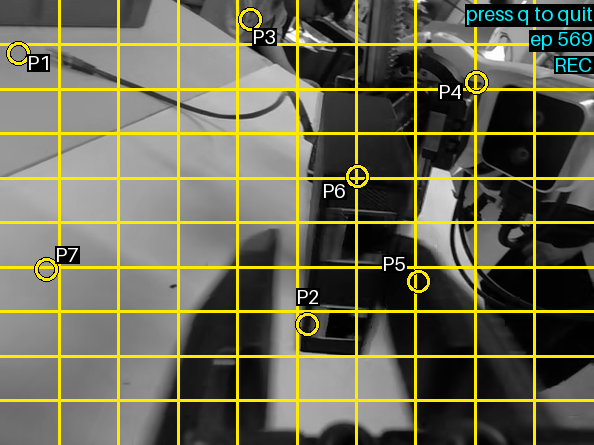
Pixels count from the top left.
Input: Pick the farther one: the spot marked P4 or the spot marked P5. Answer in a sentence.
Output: Ranking the spot marked P4 and the spot marked P5 by depth, the farther comes out as the spot marked P4.
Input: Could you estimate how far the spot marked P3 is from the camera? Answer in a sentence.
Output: The spot marked P3 is at a depth of 139.6 centimeters.
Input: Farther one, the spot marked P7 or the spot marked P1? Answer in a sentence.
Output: Of the spot marked P7 and the spot marked P1, the camera is farther from the spot marked P1.
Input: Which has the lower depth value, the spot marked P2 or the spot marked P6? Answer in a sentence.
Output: In the depth comparison of the spot marked P2 and the spot marked P6, the closer one is the spot marked P6.
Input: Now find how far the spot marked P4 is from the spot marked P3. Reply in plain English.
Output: Straight-line distance, the spot marked P3 to the spot marked P4: 144.9 centimeters.
